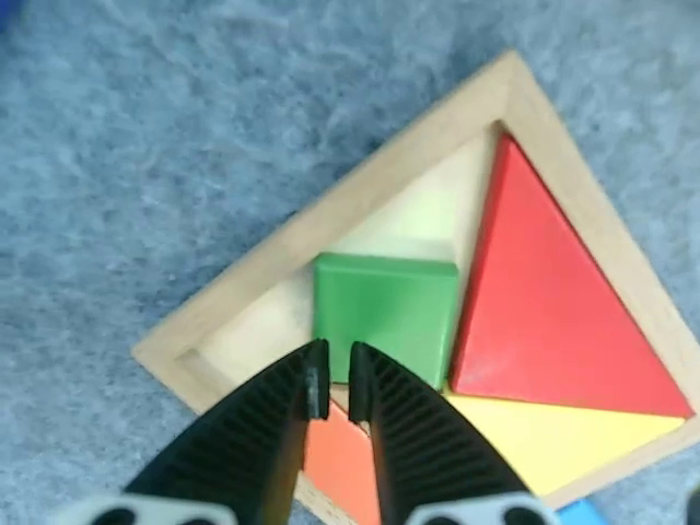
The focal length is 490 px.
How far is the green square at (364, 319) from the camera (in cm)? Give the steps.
Real size ≈ 3.6 cm
Edge pixels: (314, 317), (453, 324)
Size in the image = √((453 − 314)² + (324 − 317)²) = 139 px
Distance = focal length × real size / size in the image = 490 × 3.6 / 139 = 12.7 cm
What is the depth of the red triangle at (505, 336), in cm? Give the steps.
Real size ≈ 4.5 cm
Edge pixels: (452, 372), (601, 273)
Size in the image = √((601 − 452)² + (372 − 273)²) = 179 px
Distance = focal length × real size / size in the image = 490 × 4.5 / 179 = 12.3 cm
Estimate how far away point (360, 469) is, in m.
0.15
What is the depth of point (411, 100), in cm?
11.3
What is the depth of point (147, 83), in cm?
11.3
